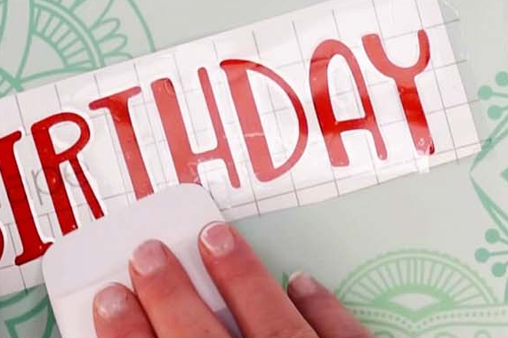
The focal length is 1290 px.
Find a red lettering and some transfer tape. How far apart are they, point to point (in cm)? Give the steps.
Red lettering: pixel (17, 197), depth ≈ 38.9 cm
Transfer tape: pixel (208, 127), depth ≈ 38.7 cm
Difference in the image plane ≈ 6.2 cm
Depth difference = 38.9 - 38.7 = 0.2 cm
Total distance = sqrt(difference in the image plane^2 + depth difference^2) = sqrt(6.2^2 + 0.2^2) = 6.2 cm
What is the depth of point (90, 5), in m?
0.391
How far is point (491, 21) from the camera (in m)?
0.385
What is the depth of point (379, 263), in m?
0.387
